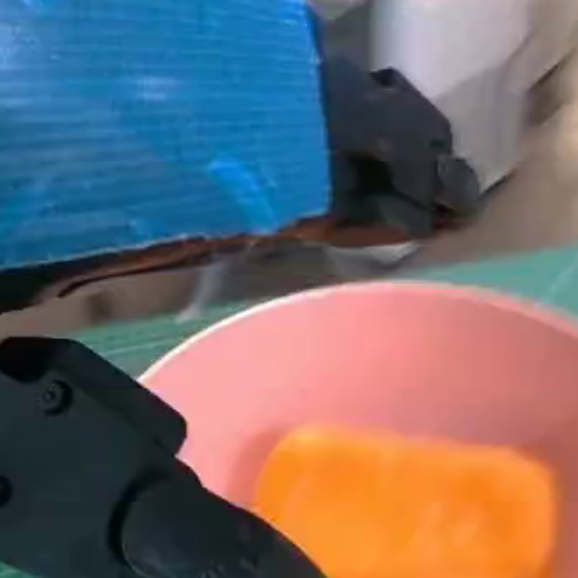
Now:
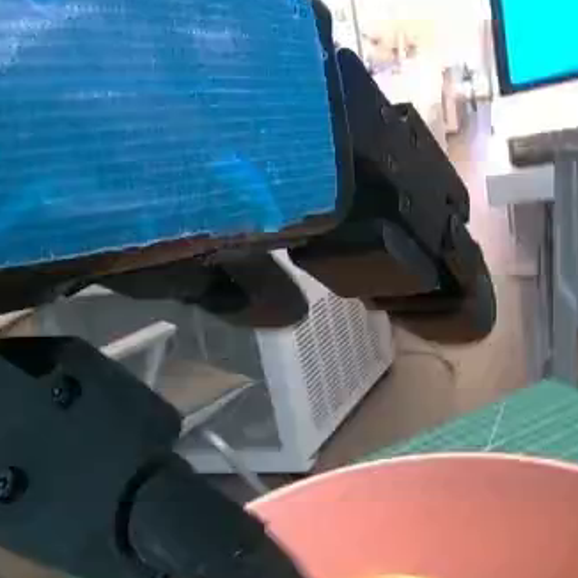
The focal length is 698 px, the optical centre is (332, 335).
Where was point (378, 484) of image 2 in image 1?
[405, 307]
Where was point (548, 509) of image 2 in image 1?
[553, 370]
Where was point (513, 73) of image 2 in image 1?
out of view
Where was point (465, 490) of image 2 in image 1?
[483, 332]
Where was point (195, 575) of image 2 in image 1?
on the gripper
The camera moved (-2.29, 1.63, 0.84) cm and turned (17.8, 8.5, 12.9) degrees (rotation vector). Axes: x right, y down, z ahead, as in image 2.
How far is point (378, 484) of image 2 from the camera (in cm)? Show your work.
Match in image 1: (405, 307)
Lens distortion: small
Without the rotation = (405, 307) rotated by (-17.8, -8.5, -12.9) degrees = (319, 522)
Shift in x = 319 - 378 = -59 px
Pixels from centre = 319 - 332 = -13 px
Depth = (focal length * move right - pixels from centre * move ahead) / shift = (698 * (-2.29) - (-13) * 0.84) / (-59) = (-1598.42 - (-10.92)) / (-59) = -1587.5 / (-59) = 26.9 cm
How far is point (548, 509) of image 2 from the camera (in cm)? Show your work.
Match in image 1: (553, 370)
Lens distortion: small
Without the rotation = (553, 370) rotated by (-17.8, -8.5, -12.9) degrees = (479, 550)
Shift in x = 479 - 548 = -69 px
Pixels from centre = 479 - 332 = 147 px
Depth = (focal length * move right - pixels from centre * move ahead) / shift = (698 * (-2.29) - 147 * 0.84) / (-69) = (-1598.42 - 123.48) / (-69) = -1721.9 / (-69) = 25.0 cm
